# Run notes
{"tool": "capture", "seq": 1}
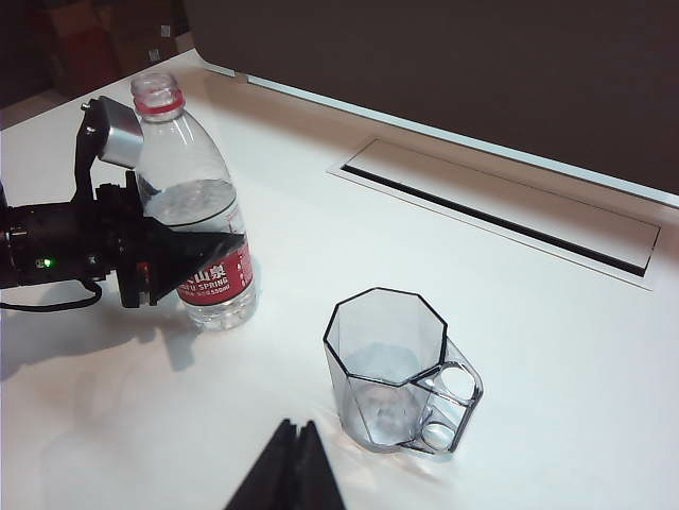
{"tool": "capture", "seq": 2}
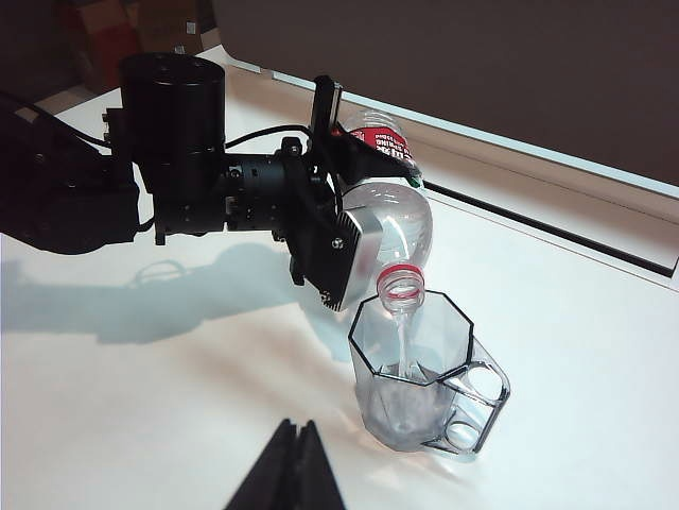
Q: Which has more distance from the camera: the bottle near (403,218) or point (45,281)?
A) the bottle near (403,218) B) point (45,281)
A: B
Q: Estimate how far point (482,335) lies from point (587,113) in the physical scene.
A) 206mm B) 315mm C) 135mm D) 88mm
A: B
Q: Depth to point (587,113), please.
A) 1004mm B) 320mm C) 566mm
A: C
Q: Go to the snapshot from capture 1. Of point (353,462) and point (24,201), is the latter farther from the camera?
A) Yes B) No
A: A
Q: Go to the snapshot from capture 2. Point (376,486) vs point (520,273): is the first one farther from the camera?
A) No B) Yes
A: A
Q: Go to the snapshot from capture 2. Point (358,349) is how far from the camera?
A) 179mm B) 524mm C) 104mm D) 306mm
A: D
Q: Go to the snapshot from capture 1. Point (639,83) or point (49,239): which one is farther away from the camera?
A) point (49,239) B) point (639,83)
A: B
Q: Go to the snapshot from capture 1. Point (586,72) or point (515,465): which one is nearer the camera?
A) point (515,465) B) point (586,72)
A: A
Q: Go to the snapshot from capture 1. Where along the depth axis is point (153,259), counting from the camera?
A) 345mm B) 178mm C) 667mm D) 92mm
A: A
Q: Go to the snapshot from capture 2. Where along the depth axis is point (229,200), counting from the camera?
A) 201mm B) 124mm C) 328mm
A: C
